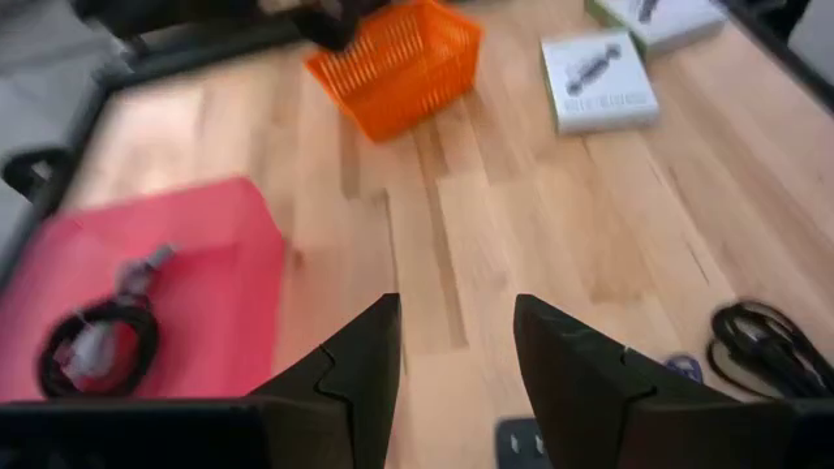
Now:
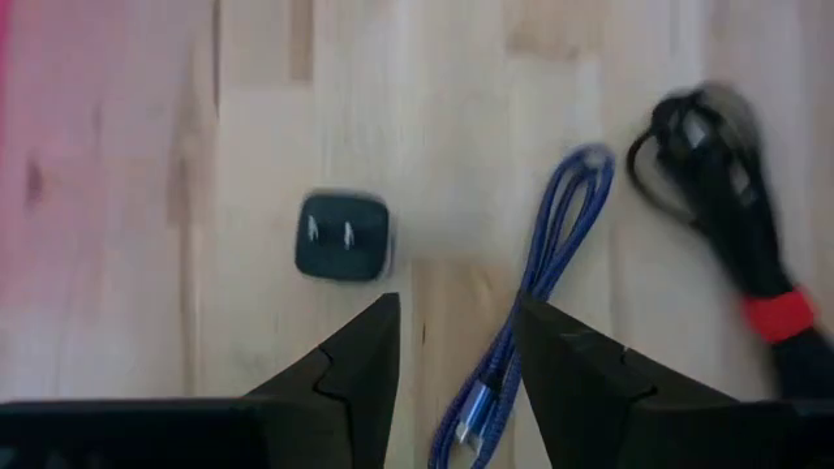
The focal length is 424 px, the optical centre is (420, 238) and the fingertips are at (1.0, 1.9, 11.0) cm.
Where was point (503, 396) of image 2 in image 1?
out of view
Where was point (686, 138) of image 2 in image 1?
[746, 335]
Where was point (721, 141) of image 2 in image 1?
[773, 331]
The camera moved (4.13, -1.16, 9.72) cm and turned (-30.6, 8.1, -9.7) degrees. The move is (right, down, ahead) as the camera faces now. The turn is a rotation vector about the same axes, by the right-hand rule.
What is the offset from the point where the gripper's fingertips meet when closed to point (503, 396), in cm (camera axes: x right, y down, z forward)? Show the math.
In image 1: out of view, so can't triangulate
Depth ≈ 17.6 cm
Right of the camera = (x - centre x) × depth / focal length = (503 - 420) × 17.6 / 424 = 3.4 cm
Down from the camera = (y - centre y) × depth / focal length = (396 - 238) × 17.6 / 424 = 6.6 cm
Offset = (right, down, depth) - fingertips = (3.4, 6.6, 17.6) - (1.0, 1.9, 11.0) = (2.4, 4.7, 6.6) cm
If I closed now, would that point be between the fingertips? no
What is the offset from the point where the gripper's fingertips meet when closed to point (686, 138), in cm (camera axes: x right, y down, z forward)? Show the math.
In image 1: (746, 335)
Lens distortion: small, but the parallax is too slight for a reliable depth
Depth ≈ 17.8 cm
Right of the camera = (x - centre x) × depth / focal length = (686 - 420) × 17.8 / 424 = 11.2 cm
Down from the camera = (y - centre y) × depth / focal length = (138 - 238) × 17.8 / 424 = -4.2 cm
Offset = (right, down, depth) - fingertips = (11.2, -4.2, 17.8) - (1.0, 1.9, 11.0) = (10.2, -6.1, 6.8) cm
If I closed now, would that point be between the fingertips? no
